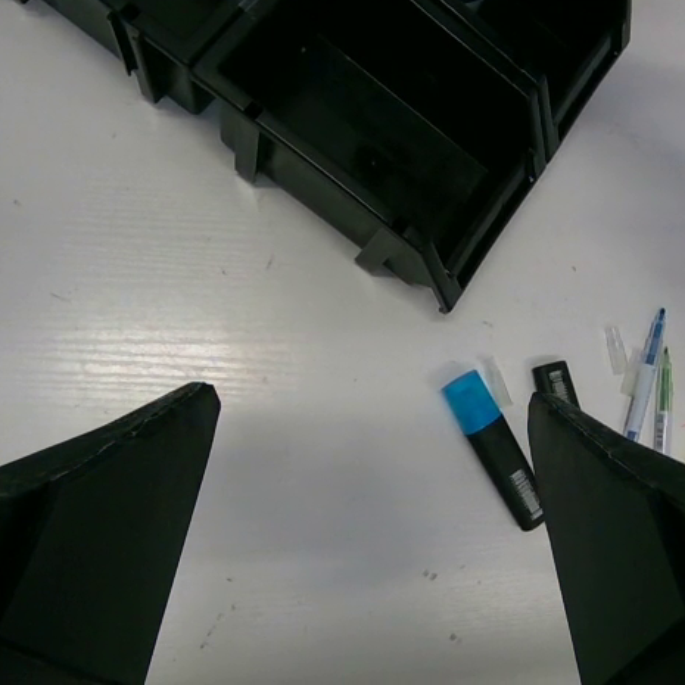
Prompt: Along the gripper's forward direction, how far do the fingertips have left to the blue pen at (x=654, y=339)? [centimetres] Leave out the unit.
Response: 17.8

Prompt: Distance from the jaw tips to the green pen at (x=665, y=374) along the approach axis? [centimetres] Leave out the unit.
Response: 15.7

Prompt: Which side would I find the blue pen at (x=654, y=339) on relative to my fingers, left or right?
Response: right

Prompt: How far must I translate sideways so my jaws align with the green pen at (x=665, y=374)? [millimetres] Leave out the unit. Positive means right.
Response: 198

